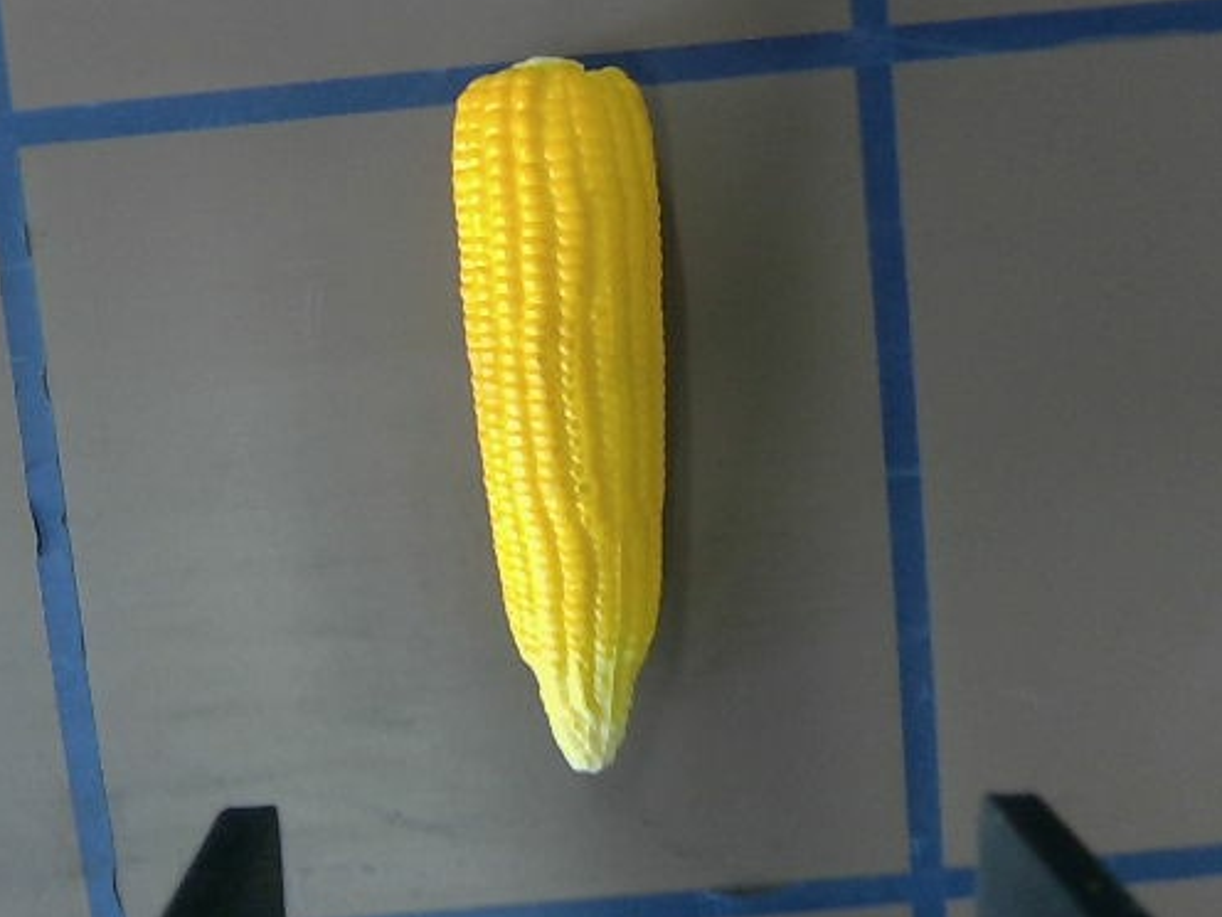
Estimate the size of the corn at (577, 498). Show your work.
Actual span ≈ 18.1 cm
Edges: (545, 59), (598, 767)
Apparent span = √((598 − 545)² + (767 − 59)²) = 710 px
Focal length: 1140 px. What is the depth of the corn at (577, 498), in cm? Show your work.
Distance = focal length × actual span / apparent span = 1140 × 18.1 / 710 = 29.1 cm
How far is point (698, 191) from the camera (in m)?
0.311
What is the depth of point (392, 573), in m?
0.323
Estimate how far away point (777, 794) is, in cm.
32.9
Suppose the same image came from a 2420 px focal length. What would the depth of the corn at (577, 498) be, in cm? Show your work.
Distance = focal length × actual span / apparent span = 2420 × 18.1 / 710 = 61.7 cm
